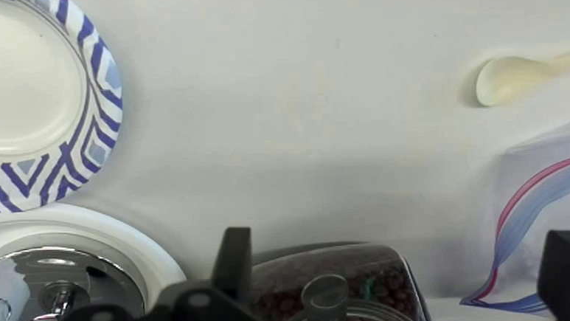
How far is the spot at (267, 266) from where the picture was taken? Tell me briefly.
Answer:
About 40.2 cm from the camera.
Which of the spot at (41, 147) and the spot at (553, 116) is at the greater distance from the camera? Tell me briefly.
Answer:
The spot at (553, 116) is further.
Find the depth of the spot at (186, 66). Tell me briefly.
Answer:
It's roughly 35.3 cm from the lens.
